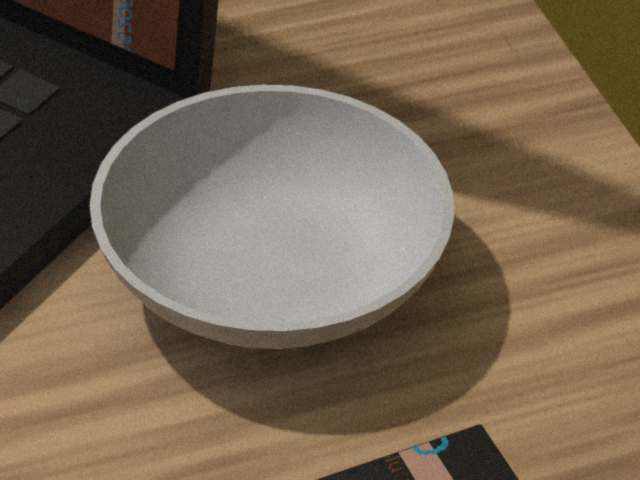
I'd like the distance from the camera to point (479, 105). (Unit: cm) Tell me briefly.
I'd say 64.3 cm.
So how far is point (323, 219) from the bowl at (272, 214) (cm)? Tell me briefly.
Looks like 1.6 cm.
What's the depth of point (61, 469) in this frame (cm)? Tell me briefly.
52.7 cm.
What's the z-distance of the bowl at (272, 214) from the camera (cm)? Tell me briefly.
I'd say 59.6 cm.
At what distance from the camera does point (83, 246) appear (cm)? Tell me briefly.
The depth is 59.0 cm.
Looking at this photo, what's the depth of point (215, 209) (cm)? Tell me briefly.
It's 59.7 cm away.
